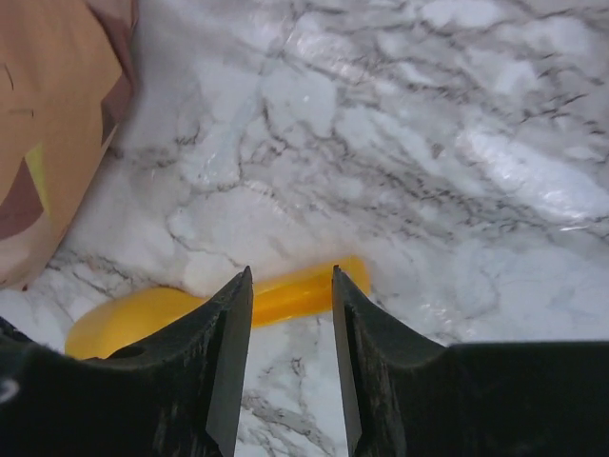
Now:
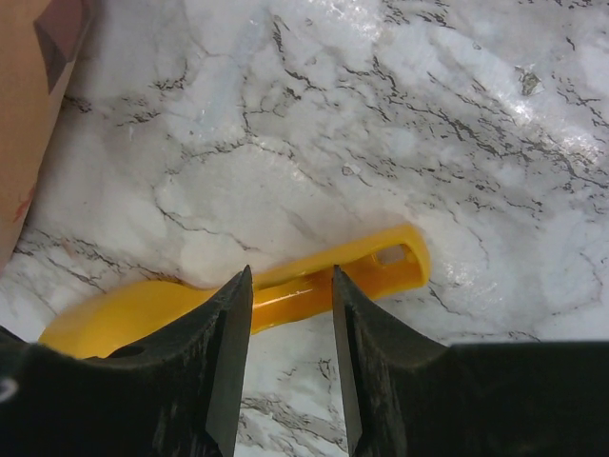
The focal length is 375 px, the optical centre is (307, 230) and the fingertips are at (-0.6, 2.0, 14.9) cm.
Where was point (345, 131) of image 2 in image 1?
[312, 179]
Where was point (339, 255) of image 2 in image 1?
[308, 271]
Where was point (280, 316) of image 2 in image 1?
[262, 320]
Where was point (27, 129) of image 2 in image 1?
[83, 171]
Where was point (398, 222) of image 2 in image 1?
[350, 246]
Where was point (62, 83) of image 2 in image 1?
[109, 138]
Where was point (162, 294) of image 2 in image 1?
[166, 300]
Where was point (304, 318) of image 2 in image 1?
[281, 322]
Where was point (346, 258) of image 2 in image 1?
[314, 273]
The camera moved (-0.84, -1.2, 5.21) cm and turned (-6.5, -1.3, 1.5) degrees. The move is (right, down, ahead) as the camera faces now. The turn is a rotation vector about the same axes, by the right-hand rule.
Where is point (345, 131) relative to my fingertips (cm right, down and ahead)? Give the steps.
Match in image 1: (312, 179)
Lens distortion: small
With the camera's turn undone = (312, 179) rotated by (6.5, 1.3, -1.5) degrees = (319, 135)
Disparity in x = 319 − 345 = -26 px
Pixels from centre = 319 − 307 = 12 px
Depth = (focal length × move right − pixels from centre × move ahead) / disparity = (375 × (-0.84) − 12 × 5.21) / (-26) = (-315 − 62.52) / (-26) = -377.52 / (-26) = 14.5 cm
Right of the camera = (x − centre x) × depth / focal length = (345 − 307) × 14.5 / 375 = 1.5 cm
Down from the camera = (y − centre y) × depth / focal length = (131 − 230) × 14.5 / 375 = -3.8 cm
Offset = (right, down, depth) − fingertips = (1.5, -3.8, 14.5) − (-0.6, 2.0, 14.9) = (2.1, -5.8, -0.4) cm
Would closing now pinch that exact spot? no
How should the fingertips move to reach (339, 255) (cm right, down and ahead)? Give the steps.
Match in image 1: (308, 271)
Lens distortion: small
With the camera's turn undone = (308, 271) rotated by (6.5, 1.3, -1.5) degrees = (317, 228)
Disparity in y = 228 − 255 = -27 px
Pixels from centre = 228 − 230 = -2 px
Depth = (focal length × move down − pixels from centre × move ahead) / disparity = (375 × (-1.2) − (-2) × 5.21) / (-27) = (-450 − (-10.42)) / (-27) = -439.58 / (-27) = 16.3 cm
Right of the camera = (x − centre x) × depth / focal length = (339 − 307) × 16.3 / 375 = 1.4 cm
Down from the camera = (y − centre y) × depth / focal length = (255 − 230) × 16.3 / 375 = 1.1 cm
Offset = (right, down, depth) − fingertips = (1.4, 1.1, 16.3) − (-0.6, 2.0, 14.9) = (2.0, -0.9, 1.4) cm
Would closing now pinch that exact spot? no
